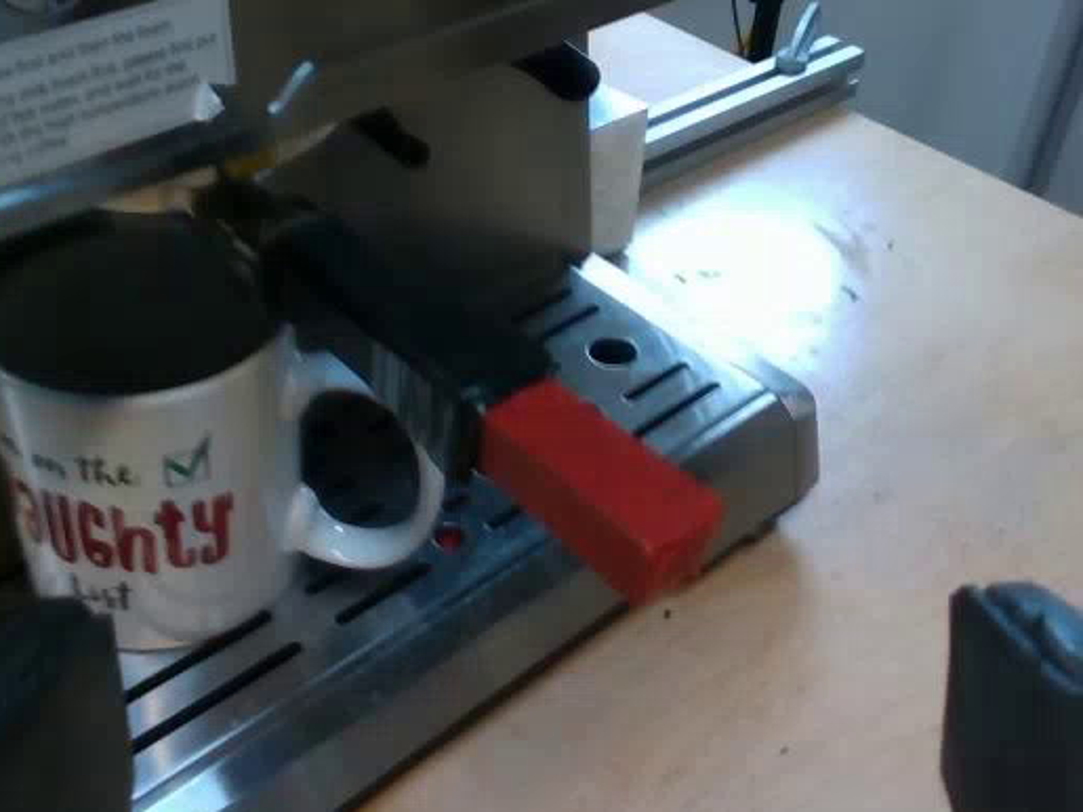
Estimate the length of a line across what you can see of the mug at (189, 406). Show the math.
Real span ~ 11.7 cm
Endpoints: (120, 229), (267, 605)
Span in the image = sqrt((267 - 120)**2 + (605 - 229)**2) = 404 px
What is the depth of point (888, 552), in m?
0.493
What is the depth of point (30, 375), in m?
0.318
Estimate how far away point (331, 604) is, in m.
0.384
